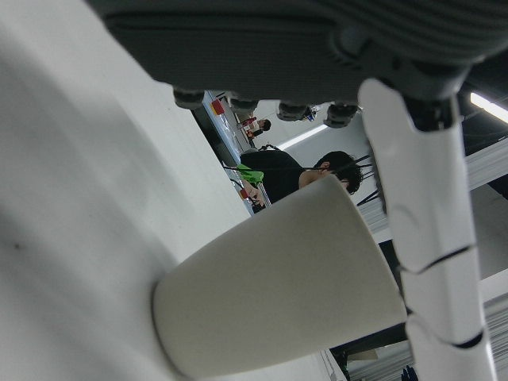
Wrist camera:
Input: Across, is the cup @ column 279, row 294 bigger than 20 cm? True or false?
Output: False.
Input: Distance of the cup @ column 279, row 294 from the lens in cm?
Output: 15.1
